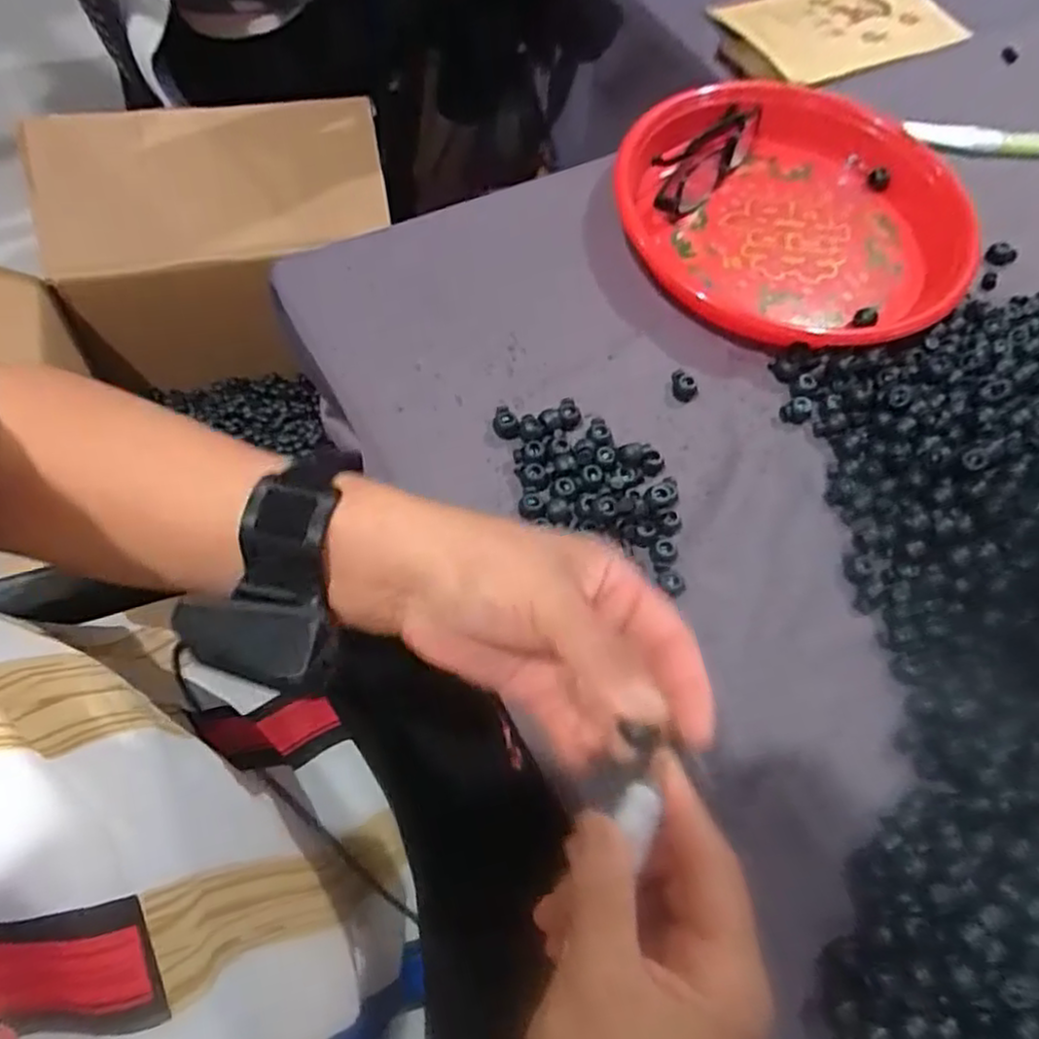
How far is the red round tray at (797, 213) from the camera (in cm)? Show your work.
Edge pixels: (619, 213), (977, 215)
Physical size ≈ 26.5 cm
Size in the image = √((977 - 619)² + (215 - 213)²) = 358 px
Focal length ≈ 710 px
Distance = focal length · physical size / size in the image = 710 · 26.5 / 358 = 52.6 cm
